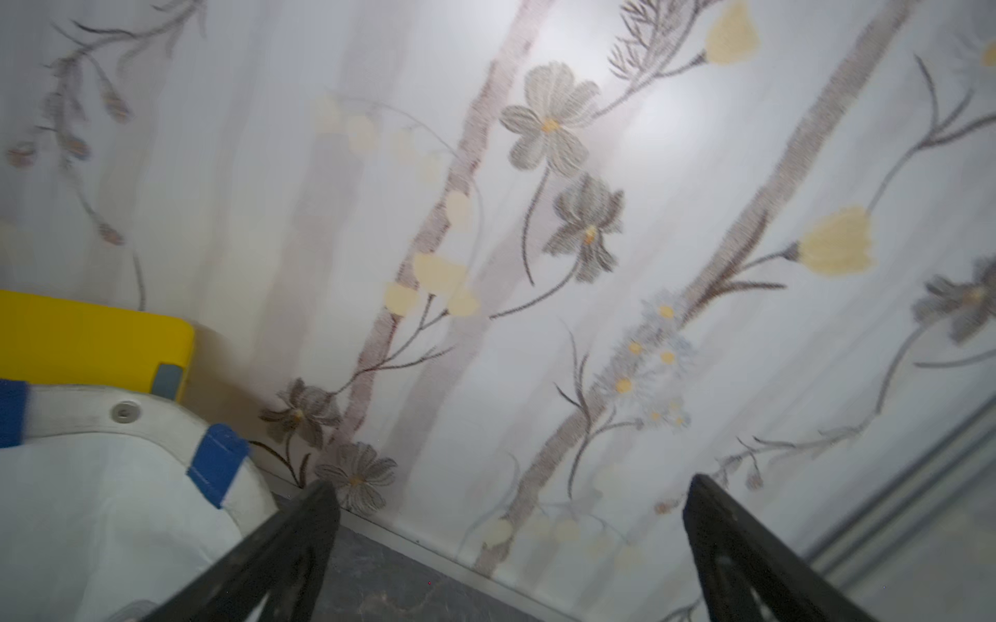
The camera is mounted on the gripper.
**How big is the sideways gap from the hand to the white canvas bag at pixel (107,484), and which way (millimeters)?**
left by 254 millimeters

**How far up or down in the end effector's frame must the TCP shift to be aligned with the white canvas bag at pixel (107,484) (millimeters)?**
down by 108 millimeters

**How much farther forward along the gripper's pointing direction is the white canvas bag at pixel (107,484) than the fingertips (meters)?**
about 0.086 meters

